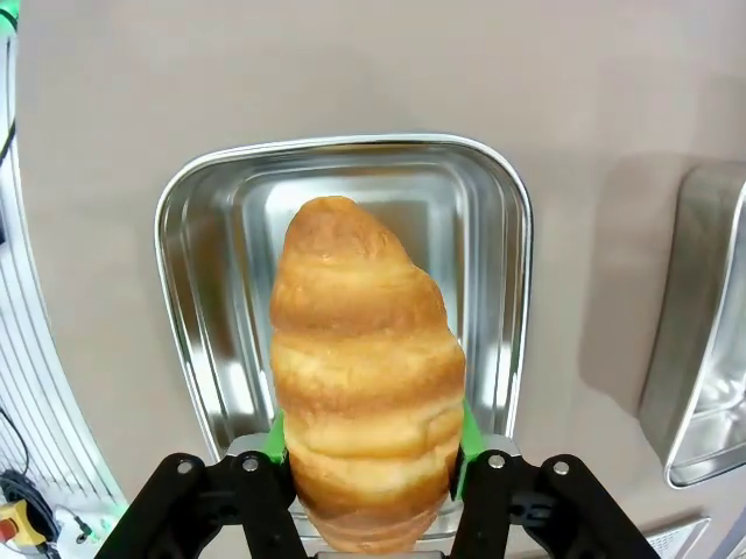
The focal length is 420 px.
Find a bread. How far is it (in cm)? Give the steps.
Location: (368, 355)
Opposite edges: (274, 376), (463, 372)
Apparent size = √((463 - 274)² + (376 - 372)²) = 189 px
True size ≈ 4.8 cm
Depth = focal length × true size / apparent size = 420 × 4.8 / 189 = 10.7 cm
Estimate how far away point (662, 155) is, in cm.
17.0
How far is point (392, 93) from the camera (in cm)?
16.8
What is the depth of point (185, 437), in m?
0.235
